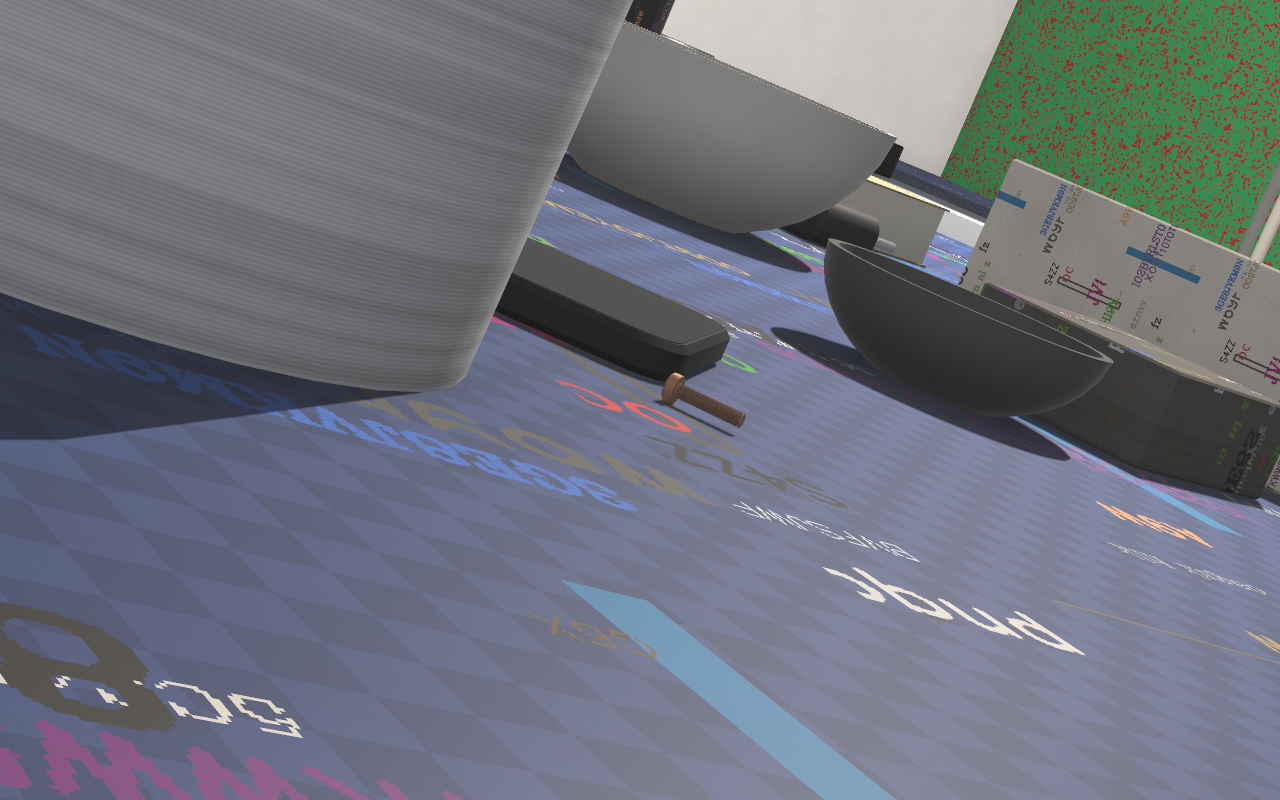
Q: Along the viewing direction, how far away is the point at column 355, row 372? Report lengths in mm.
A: 357
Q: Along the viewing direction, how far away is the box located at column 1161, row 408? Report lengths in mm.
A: 710
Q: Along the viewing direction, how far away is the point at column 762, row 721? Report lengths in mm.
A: 272
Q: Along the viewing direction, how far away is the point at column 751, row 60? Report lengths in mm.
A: 3732
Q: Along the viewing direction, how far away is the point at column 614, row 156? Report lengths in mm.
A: 914
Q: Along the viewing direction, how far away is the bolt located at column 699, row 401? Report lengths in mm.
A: 465
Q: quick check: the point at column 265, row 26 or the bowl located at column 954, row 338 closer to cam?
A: point at column 265, row 26
